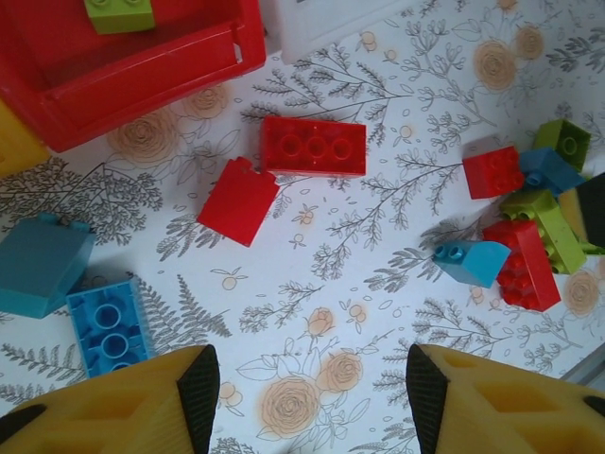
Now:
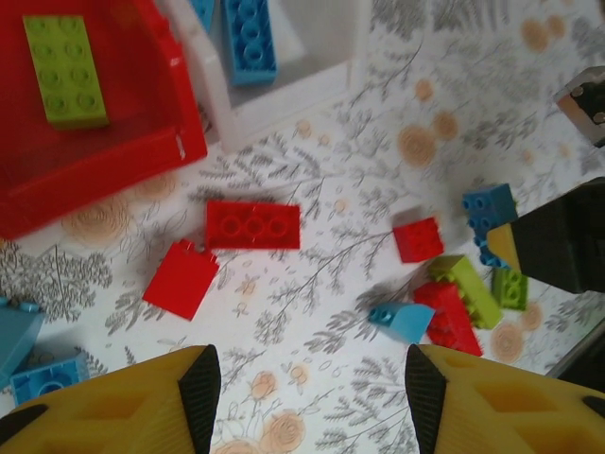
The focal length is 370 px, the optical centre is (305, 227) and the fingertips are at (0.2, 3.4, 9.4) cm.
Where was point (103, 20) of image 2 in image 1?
out of view
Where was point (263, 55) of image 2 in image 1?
out of view
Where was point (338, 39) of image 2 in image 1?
out of view
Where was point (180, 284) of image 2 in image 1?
[237, 206]
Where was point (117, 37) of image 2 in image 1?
out of view
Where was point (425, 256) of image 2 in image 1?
[501, 191]
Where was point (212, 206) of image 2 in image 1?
[269, 122]
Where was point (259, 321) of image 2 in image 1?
[317, 254]
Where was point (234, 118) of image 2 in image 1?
[299, 14]
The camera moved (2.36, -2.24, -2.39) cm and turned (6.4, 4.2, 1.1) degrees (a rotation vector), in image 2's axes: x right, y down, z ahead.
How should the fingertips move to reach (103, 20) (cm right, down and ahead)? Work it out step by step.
Match in image 1: out of view, so can't triangulate
Depth by eye ≈ 24.0 cm
Right of the camera ≈ -13.3 cm
Down from the camera ≈ -13.7 cm
Offset = (right, down, depth) - fingertips = (-13.3, -13.7, 24.0) - (0.2, 3.4, 9.4) = (-13.5, -17.1, 14.6) cm
Between the fingers? no
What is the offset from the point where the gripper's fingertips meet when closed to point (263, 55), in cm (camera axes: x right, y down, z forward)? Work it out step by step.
Match in image 1: out of view, so can't triangulate
Depth by eye ≈ 26.3 cm
Right of the camera ≈ -3.0 cm
Down from the camera ≈ -12.4 cm
Offset = (right, down, depth) - fingertips = (-3.0, -12.4, 26.3) - (0.2, 3.4, 9.4) = (-3.2, -15.8, 16.9) cm
Between the fingers? no
